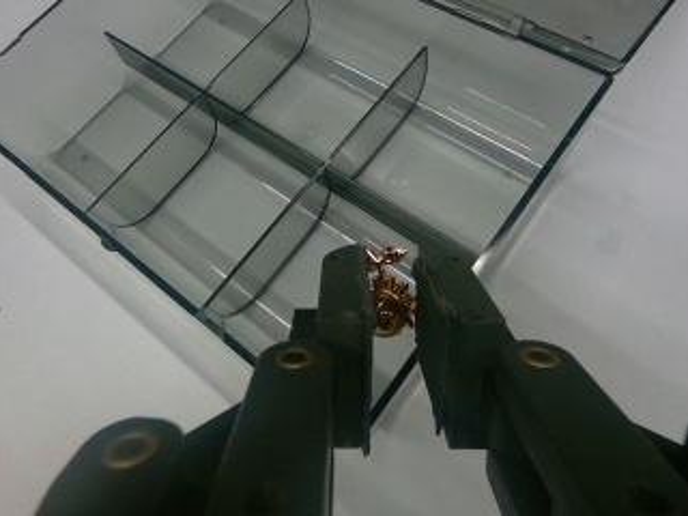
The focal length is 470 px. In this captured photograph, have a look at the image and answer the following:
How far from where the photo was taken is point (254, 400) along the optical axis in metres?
0.062

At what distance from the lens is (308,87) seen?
0.199m

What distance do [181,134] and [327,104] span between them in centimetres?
6.0

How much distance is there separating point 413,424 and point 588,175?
0.108 metres

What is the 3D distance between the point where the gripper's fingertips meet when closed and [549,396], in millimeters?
55

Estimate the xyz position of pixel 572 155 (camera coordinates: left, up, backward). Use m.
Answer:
(-0.085, 0.038, -0.171)

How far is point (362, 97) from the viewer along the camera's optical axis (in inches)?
7.59

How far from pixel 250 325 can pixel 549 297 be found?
0.101 meters

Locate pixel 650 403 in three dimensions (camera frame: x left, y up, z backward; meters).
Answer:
(-0.090, -0.043, -0.136)

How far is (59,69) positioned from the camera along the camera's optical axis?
22.8 cm

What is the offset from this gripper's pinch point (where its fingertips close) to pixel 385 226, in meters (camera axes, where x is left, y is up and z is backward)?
(-0.005, 0.018, -0.056)

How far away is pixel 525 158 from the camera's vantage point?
0.171 meters

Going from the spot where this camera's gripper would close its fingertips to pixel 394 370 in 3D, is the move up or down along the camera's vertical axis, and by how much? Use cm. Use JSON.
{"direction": "down", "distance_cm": 2.9}

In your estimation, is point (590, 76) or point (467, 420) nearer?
point (467, 420)

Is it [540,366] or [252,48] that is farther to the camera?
[252,48]

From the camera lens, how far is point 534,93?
0.181m

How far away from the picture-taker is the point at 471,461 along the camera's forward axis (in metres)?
0.137

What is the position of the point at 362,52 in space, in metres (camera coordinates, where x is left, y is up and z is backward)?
(-0.008, 0.089, -0.202)

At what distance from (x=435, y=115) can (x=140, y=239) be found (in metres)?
0.126

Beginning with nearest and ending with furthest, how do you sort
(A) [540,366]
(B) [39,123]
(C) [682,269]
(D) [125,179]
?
(A) [540,366] < (C) [682,269] < (D) [125,179] < (B) [39,123]

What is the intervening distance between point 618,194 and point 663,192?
0.015m

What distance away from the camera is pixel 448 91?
187mm

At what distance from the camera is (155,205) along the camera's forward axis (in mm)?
186

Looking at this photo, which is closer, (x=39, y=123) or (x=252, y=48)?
(x=252, y=48)

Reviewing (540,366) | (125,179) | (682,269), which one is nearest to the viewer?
(540,366)

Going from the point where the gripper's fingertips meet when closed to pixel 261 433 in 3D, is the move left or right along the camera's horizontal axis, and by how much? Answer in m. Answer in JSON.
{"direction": "left", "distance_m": 0.020}
